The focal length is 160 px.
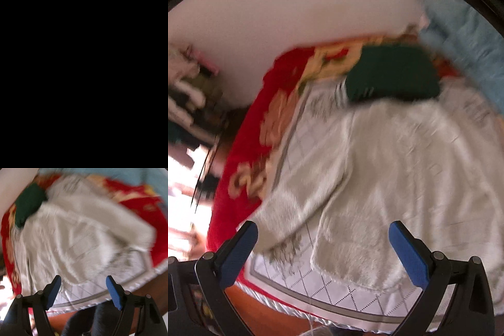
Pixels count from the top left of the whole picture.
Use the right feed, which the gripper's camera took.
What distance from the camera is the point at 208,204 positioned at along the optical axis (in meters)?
1.185

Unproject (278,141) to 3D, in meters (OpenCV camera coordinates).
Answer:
(-0.226, -0.106, 0.594)

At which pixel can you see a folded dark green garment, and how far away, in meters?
(391, 75), 0.428 meters

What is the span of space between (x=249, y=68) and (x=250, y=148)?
3.361 feet

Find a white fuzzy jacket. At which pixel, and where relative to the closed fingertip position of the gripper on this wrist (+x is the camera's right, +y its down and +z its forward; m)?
(411, 175), offset (0.209, -0.023, 0.251)

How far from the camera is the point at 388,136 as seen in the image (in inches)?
17.57

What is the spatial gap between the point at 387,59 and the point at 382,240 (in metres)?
0.566

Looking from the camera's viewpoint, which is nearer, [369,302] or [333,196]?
[369,302]

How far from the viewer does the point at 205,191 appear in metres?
1.222

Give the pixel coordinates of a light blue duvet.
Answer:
(484, 51)

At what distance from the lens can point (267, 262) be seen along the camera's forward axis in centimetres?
39.4

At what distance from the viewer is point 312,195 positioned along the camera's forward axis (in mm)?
444

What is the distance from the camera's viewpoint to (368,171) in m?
0.426

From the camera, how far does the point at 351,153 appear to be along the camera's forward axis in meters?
0.462

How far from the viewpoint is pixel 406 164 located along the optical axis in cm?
39.6

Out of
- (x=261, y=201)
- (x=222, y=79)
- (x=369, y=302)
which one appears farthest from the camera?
(x=222, y=79)

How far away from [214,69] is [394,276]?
1921 mm

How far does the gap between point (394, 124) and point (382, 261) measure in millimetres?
382

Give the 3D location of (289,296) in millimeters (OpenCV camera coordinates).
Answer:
(-128, 376, 334)

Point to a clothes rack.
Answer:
(174, 103)

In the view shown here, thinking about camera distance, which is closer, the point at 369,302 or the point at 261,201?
the point at 369,302

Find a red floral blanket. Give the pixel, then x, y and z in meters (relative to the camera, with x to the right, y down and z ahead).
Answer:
[280,108], at (-0.258, -0.284, 0.683)
